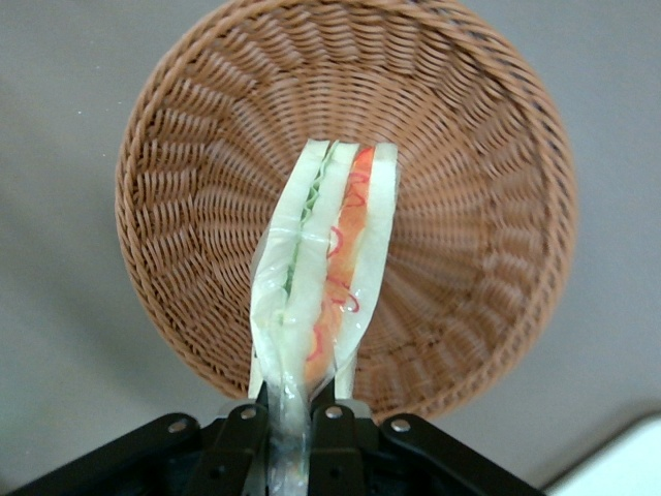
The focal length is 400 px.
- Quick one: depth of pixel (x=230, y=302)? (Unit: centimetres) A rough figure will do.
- approx. 32 cm
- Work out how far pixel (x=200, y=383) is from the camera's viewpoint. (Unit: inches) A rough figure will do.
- approx. 14 in
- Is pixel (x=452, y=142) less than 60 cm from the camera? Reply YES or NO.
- YES
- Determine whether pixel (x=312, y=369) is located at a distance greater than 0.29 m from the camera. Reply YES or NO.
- NO
